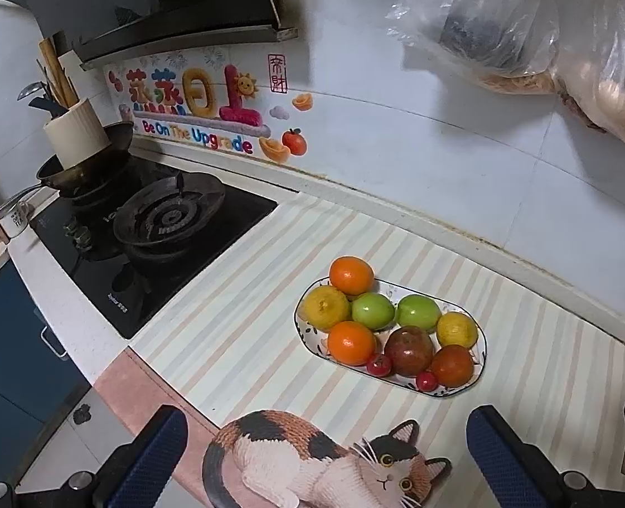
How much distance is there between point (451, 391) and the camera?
0.382 m

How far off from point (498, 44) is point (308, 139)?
0.433m

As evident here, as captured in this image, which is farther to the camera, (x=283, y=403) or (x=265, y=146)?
(x=265, y=146)

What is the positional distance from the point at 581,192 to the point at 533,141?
106mm

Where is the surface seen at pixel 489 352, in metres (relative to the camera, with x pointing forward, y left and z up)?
(0.446, -0.264, -0.139)

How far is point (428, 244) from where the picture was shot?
0.614 meters

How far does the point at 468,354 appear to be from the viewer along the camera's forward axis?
0.388 m

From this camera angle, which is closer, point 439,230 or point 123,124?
point 439,230

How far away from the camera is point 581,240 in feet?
1.392

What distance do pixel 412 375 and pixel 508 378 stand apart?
16.1 cm

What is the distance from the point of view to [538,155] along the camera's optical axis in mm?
406

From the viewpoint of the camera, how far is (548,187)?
1.381 ft

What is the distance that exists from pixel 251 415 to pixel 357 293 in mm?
221

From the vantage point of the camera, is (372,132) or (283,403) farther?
(372,132)

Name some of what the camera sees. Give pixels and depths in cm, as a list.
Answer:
- pan [89,163]: 70.1 cm
- deep orange fruit [452,365]: 37.7 cm
- table [546,375]: 40.8 cm
- yellow citrus [323,308]: 43.7 cm
- striped mat [240,319]: 51.0 cm
- gas hob [156,241]: 57.8 cm

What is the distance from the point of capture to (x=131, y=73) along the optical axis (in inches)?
32.61

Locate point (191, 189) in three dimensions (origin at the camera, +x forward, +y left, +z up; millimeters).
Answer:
(729, 270, 151)

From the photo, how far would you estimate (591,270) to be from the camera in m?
0.435
